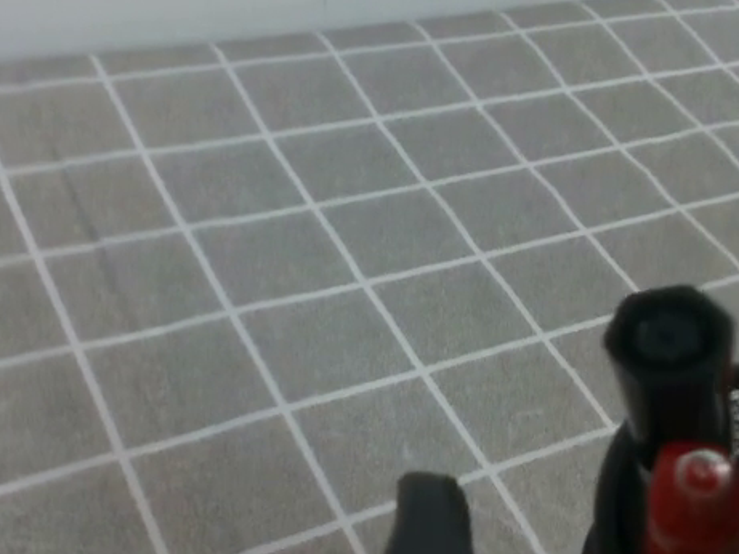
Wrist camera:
Operator: Measure the black cap at pixel (669, 338) for me, longest side.
Robot: around 21 millimeters
Operator: Can you tell how far the red marker at pixel (698, 489) is from the camera?
Robot: around 121 millimeters
Operator: How far does the black cap at pixel (669, 338) sit from the red marker at pixel (698, 489)?
Robot: around 21 millimeters
